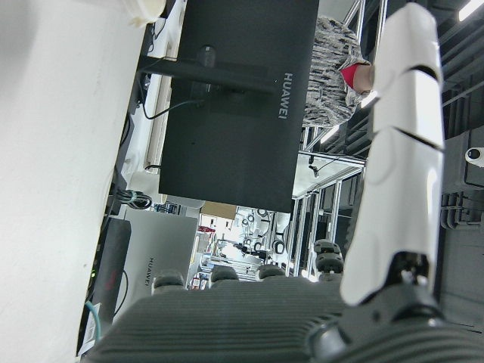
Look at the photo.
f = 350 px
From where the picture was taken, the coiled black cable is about 73 cm away.
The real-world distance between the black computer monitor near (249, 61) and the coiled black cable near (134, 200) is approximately 41 cm.
